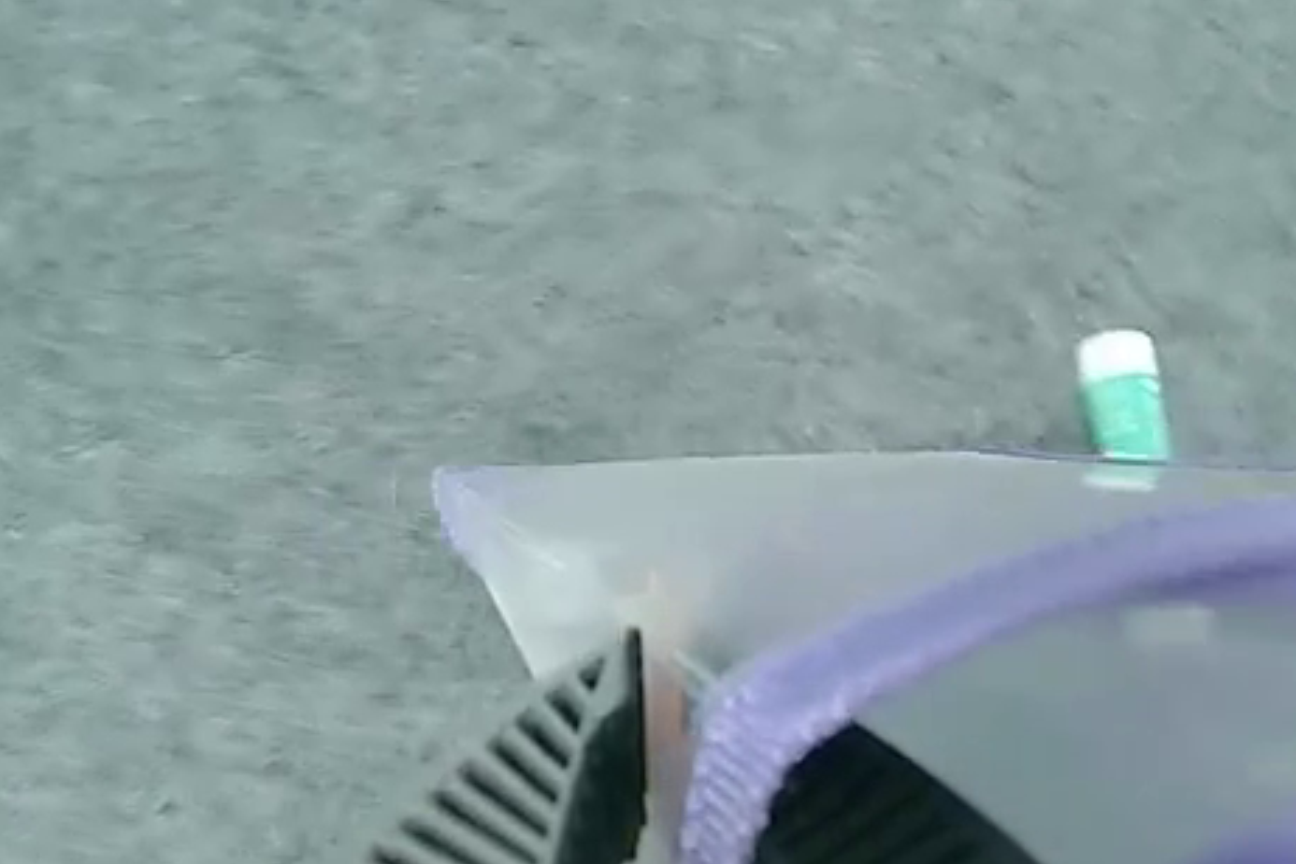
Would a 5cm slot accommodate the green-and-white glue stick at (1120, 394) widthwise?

yes

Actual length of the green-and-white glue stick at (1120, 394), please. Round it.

4cm

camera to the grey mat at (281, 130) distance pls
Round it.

34cm

